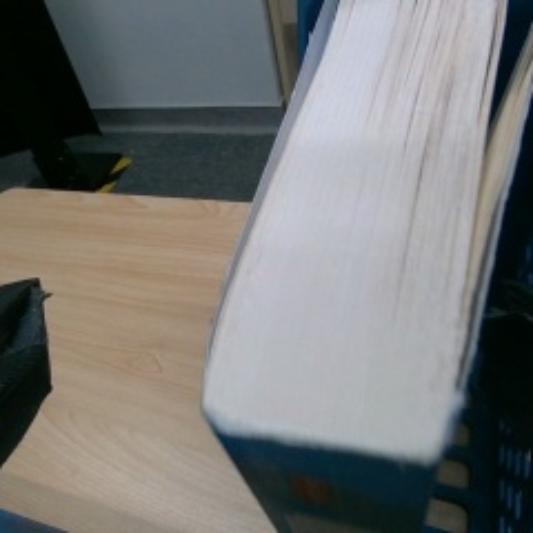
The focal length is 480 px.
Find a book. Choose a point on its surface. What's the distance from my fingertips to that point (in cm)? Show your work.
Where the fingertips would meet: pixel (258, 294), depth ≈ 11.2 cm
Book: pixel (347, 323), depth ≈ 6.3 cm
Forward = object depth − fingertip depth = 6.3 − 11.2 = -4.9 cm
Right of the fingertips ≈ 0.8 cm
Down from the fingertips ≈ 0.1 cm
Straight-line distance = √(forward² + right² + down²) = √((-4.9)² + 0.8² + 0.1²) = 5.0 cm
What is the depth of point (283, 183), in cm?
8.4
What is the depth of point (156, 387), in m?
0.353
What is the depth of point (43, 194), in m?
0.558
